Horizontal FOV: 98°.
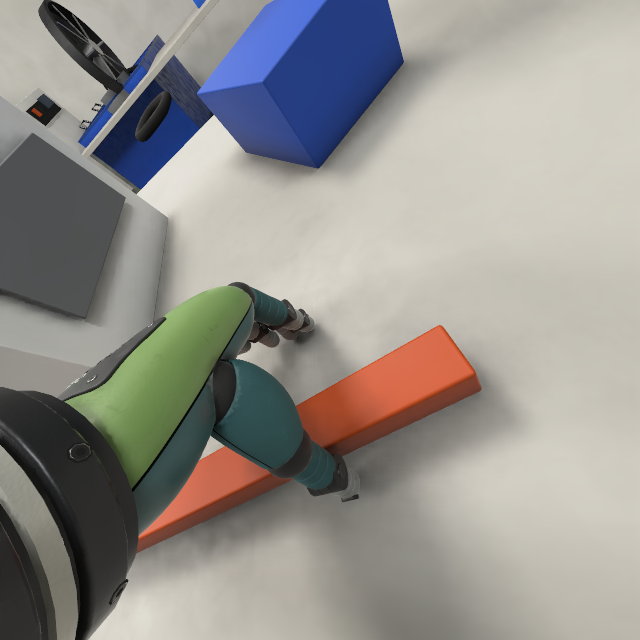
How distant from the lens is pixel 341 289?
0.760 feet

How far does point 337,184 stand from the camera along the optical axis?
0.29 m

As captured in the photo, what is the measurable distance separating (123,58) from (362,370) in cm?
573.5

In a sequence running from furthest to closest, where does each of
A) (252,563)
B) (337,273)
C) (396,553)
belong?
1. (337,273)
2. (252,563)
3. (396,553)

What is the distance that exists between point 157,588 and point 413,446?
0.741 ft

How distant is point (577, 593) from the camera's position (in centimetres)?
10.6

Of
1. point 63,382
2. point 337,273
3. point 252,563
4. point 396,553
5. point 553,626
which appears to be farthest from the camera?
point 63,382

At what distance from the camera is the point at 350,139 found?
31.7 centimetres

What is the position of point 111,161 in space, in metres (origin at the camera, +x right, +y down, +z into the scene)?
(-2.207, -1.678, 2.904)

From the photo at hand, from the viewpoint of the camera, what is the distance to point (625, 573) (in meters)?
0.10

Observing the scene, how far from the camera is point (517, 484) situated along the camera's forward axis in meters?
0.13

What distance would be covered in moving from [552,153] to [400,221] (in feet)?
0.34

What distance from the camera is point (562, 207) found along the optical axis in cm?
16.5

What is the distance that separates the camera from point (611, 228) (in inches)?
5.82

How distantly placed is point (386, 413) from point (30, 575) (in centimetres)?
12.1

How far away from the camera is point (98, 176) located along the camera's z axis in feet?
1.46

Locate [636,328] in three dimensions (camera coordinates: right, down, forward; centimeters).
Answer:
(14.6, 0.4, 12.7)

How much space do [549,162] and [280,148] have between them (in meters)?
0.29

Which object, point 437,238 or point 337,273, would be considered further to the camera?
point 337,273

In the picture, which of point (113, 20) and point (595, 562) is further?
point (113, 20)

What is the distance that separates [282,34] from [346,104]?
0.289 ft

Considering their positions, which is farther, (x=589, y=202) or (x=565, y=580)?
(x=589, y=202)

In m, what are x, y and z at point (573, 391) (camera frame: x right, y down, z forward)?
(0.120, 0.034, 0.129)
